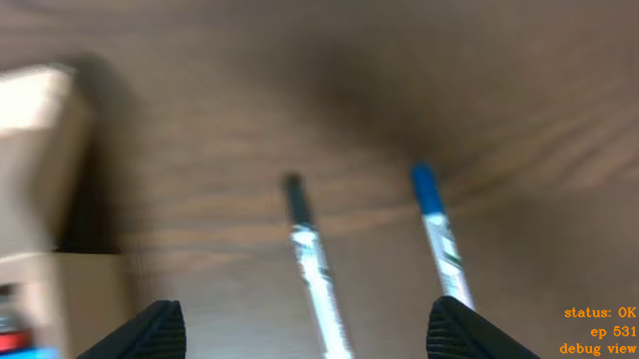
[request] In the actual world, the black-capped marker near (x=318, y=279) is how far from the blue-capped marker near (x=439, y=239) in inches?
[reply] 3.8 inches.
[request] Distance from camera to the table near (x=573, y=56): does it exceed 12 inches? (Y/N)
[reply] Y.
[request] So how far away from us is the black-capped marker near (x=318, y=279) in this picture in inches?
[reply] 12.1 inches.
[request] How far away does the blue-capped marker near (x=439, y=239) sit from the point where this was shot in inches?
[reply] 12.8 inches.
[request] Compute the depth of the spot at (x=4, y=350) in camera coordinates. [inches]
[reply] 10.8 inches.
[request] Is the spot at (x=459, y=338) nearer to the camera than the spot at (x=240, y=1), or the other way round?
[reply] The spot at (x=459, y=338).
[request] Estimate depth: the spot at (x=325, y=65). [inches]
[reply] 13.8 inches.
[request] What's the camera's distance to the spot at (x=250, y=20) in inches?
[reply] 13.9 inches.
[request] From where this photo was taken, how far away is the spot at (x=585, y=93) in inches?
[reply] 14.3 inches.
